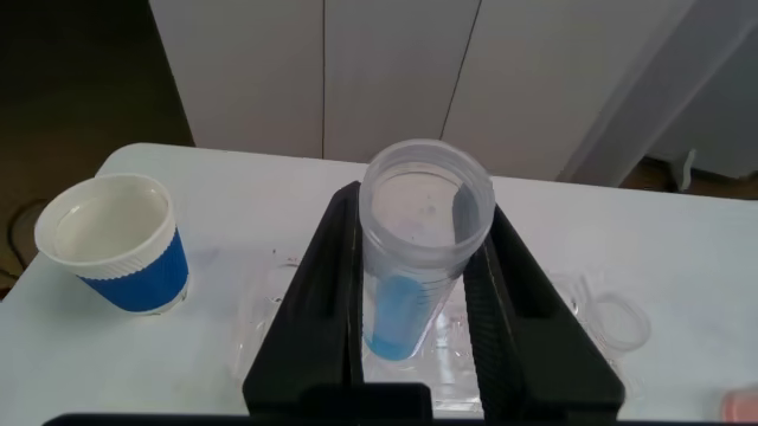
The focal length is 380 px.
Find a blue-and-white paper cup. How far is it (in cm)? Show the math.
Position in the image: (107, 232)
Edges: (90, 286), (162, 186)
Apparent size = √((162 - 90)² + (286 - 186)²) = 123 px
Real size ≈ 7.7 cm
Distance = focal length · real size / apparent size = 380 · 7.7 / 123 = 23.8 cm
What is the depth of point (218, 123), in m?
1.109
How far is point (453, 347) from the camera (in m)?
0.289
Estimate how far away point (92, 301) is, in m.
0.298
